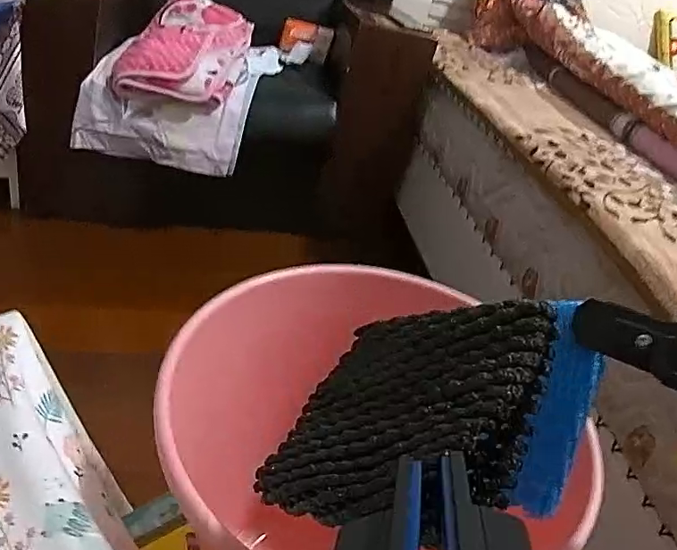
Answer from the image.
Operator: If I'm looking through this camera, how far away is point (237, 153)? A rough figure will do. Don't use digits.
Robot: forty-five inches
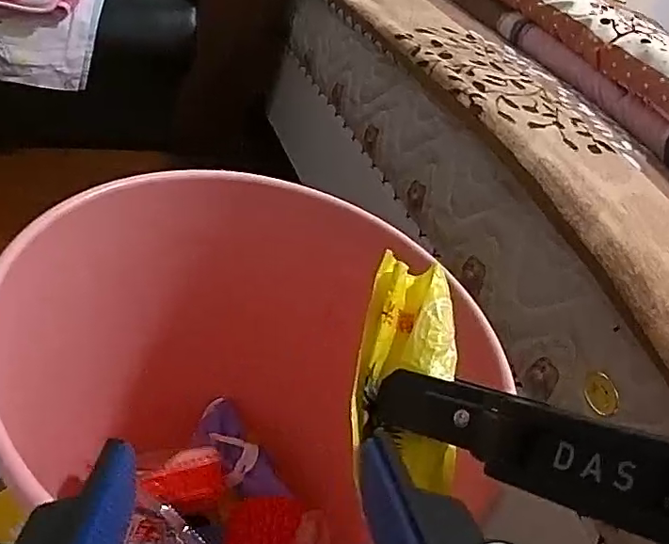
Operator: If I'm looking through this camera, how far away is point (268, 531)? A rough figure will do. Don't use digits.
Robot: thirteen inches
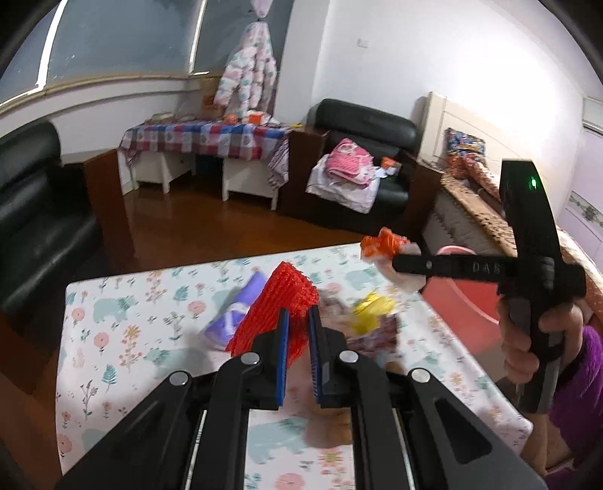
Operator: If I'm looking through this camera, how far away is point (265, 195)? A rough figure will do. Don't use digits.
Robot: fifty-eight inches
